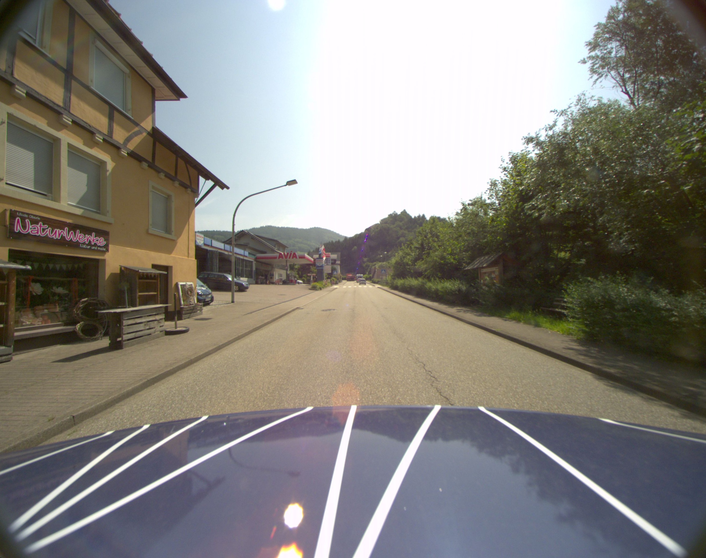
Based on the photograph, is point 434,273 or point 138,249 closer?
point 138,249

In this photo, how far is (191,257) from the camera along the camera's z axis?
1055cm

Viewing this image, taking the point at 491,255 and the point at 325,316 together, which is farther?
the point at 491,255

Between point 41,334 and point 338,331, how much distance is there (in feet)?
22.8

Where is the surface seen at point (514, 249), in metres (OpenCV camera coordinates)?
(7.80, -1.57, 12.07)

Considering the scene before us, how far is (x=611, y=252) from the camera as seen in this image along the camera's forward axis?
23.6 feet

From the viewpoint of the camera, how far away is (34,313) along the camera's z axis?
564 cm

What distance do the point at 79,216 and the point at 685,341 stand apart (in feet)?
41.6

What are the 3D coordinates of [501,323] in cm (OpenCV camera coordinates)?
(519, 148, 879)

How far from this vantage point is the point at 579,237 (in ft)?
41.3

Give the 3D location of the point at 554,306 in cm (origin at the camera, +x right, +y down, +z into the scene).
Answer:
(771, 94, 952)

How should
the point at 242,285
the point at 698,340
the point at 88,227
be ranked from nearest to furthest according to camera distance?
the point at 698,340, the point at 88,227, the point at 242,285

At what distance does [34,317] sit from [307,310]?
9.48 metres

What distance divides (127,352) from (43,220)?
350 centimetres

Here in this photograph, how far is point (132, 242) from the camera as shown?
777 centimetres

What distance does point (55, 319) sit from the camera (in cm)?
597

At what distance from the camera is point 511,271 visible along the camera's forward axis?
44.3ft

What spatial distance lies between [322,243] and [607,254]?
115 feet

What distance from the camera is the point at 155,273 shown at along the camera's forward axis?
884 cm

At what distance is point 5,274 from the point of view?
448cm

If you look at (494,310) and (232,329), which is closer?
(232,329)

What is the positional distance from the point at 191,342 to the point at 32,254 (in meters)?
3.64

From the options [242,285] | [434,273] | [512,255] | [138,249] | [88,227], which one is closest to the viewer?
[88,227]
